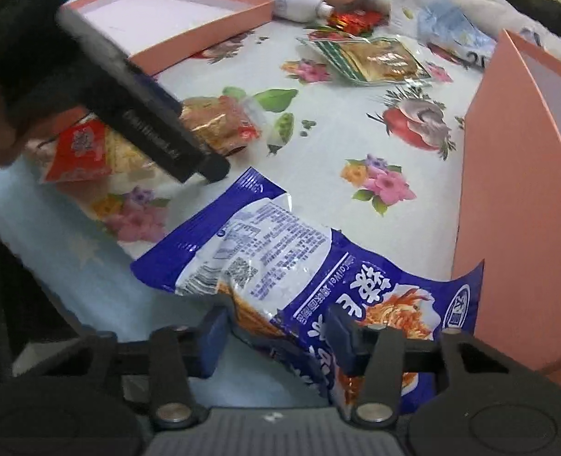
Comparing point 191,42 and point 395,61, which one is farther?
point 395,61

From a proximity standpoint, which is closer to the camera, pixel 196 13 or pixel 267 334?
pixel 267 334

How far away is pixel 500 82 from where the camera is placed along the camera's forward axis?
0.229m

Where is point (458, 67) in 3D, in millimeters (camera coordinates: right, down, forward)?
(263, -237, 415)

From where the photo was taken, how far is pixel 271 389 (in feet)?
0.518

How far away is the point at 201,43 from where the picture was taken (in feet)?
1.123

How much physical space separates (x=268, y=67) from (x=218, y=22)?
0.087 meters

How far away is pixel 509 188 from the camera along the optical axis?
0.525 feet

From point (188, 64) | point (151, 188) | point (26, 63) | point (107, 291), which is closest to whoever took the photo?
point (26, 63)

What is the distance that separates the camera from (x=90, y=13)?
1.433ft

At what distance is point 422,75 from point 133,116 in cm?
36.1

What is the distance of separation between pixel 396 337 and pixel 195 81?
30.7 cm

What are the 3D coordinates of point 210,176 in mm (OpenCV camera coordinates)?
(-47, -35, 223)

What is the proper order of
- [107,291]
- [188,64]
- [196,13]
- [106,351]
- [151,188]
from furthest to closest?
[196,13], [188,64], [151,188], [107,291], [106,351]

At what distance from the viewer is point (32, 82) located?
0.114 meters

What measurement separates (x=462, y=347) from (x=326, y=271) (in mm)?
87

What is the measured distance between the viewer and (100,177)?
223mm

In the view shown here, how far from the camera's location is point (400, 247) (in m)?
0.216

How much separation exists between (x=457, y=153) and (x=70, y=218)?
1.100 feet

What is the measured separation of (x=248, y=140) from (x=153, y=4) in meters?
0.417

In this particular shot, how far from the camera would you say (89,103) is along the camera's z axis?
0.122m

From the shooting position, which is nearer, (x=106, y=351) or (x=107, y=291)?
(x=106, y=351)

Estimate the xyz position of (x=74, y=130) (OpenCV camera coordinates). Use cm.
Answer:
(-16.7, -8.0, 23.3)
